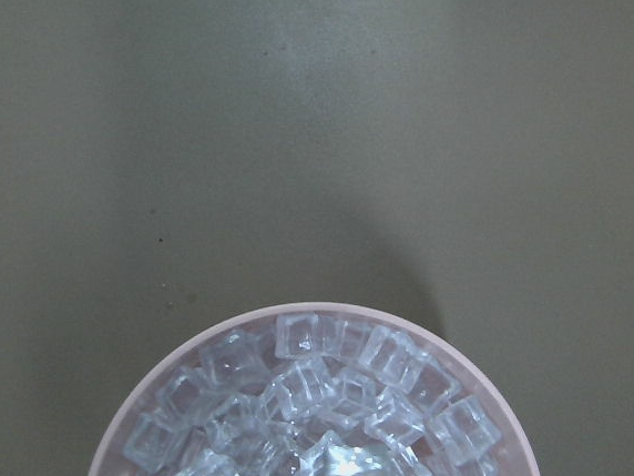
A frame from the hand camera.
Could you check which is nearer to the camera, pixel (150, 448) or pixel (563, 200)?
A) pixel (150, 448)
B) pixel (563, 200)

A)

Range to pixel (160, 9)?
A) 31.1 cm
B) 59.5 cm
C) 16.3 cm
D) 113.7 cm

A)

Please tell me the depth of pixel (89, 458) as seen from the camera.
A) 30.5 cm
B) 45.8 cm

A)

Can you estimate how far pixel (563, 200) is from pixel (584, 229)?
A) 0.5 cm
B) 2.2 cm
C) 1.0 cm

B)

